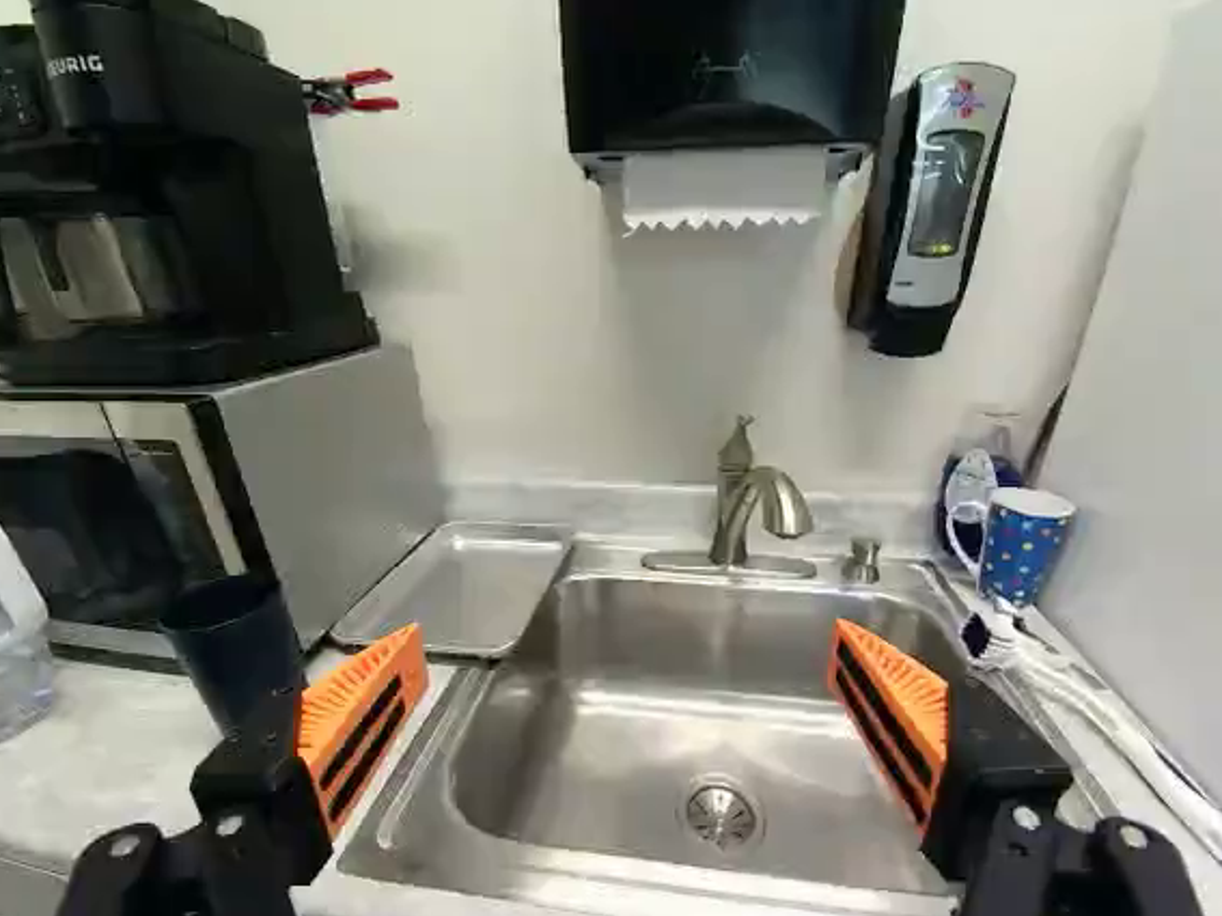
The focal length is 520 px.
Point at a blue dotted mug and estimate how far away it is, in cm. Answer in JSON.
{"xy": [1026, 520], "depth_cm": 62.8}
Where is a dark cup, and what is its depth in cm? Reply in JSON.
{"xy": [231, 636], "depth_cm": 41.4}
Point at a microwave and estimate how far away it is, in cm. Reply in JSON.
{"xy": [294, 477], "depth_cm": 54.6}
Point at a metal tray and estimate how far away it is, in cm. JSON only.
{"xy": [477, 578], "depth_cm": 76.3}
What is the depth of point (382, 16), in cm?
63.4
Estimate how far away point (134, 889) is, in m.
0.09
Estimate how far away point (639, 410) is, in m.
0.81
